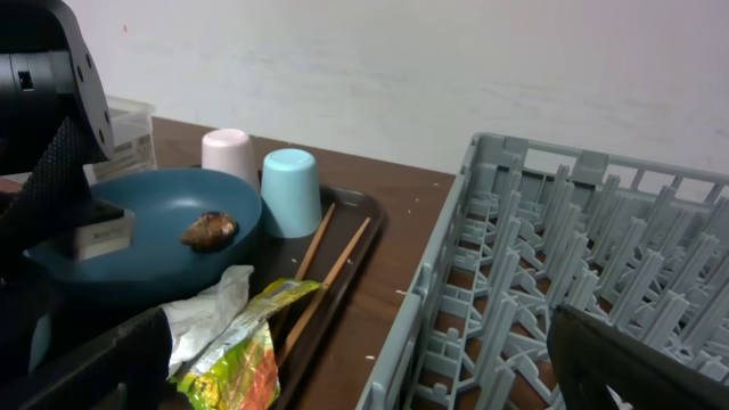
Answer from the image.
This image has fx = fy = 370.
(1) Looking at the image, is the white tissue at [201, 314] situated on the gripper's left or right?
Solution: The white tissue at [201, 314]? left.
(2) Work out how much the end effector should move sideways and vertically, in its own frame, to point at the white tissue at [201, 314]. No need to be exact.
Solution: The gripper should go 0.12 m to the left and 0.11 m down.
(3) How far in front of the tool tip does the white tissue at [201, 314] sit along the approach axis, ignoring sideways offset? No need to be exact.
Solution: Around 0.14 m to go.
